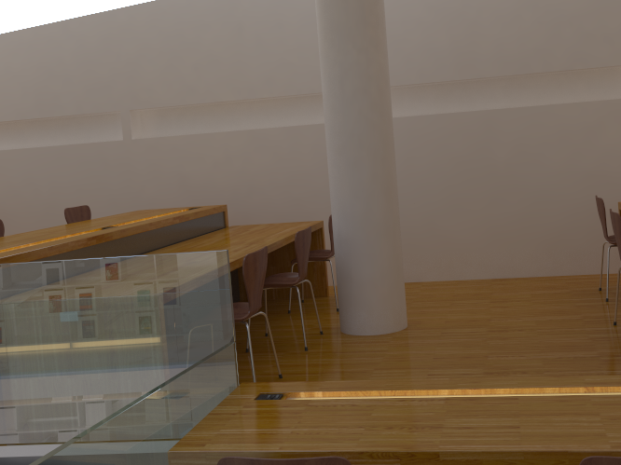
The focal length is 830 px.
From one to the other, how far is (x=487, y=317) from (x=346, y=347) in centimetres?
105

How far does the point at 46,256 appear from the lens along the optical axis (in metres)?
4.06

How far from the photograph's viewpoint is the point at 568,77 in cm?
665

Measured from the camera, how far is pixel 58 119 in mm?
7727

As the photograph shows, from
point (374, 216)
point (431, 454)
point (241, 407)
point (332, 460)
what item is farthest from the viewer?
point (374, 216)

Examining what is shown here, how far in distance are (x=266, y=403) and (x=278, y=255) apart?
11.7 feet

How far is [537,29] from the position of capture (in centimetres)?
645

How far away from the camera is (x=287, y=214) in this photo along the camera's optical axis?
710 cm

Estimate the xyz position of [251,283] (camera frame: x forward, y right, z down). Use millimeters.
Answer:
(3940, -279, 241)

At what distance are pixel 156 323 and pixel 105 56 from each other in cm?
449

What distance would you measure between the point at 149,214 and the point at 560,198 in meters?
3.22

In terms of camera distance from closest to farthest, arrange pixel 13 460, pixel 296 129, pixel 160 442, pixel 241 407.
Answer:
1. pixel 160 442
2. pixel 241 407
3. pixel 13 460
4. pixel 296 129

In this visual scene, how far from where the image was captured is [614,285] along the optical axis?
6.03 meters

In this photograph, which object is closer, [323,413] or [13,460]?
[323,413]

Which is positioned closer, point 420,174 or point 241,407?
point 241,407

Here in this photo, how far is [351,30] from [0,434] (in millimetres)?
2899

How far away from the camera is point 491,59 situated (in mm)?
6563

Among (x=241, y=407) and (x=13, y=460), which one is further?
(x=13, y=460)

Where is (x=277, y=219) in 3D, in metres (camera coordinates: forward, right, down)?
(7.12, -0.28, -0.11)

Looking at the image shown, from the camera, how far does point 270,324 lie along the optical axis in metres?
5.66

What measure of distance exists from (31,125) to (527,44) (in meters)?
4.56

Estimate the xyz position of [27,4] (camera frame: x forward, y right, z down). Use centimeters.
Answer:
(757, -258, -209)

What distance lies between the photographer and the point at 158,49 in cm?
720
